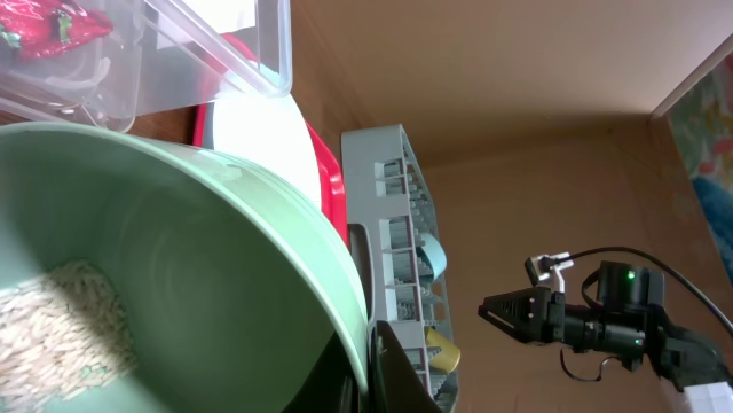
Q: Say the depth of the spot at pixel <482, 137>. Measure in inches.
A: 39.1 in
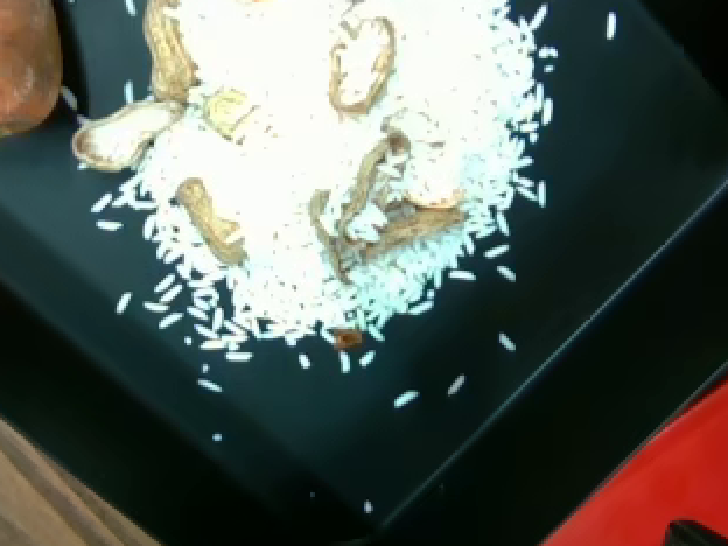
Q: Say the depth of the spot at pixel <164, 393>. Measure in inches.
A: 7.8 in
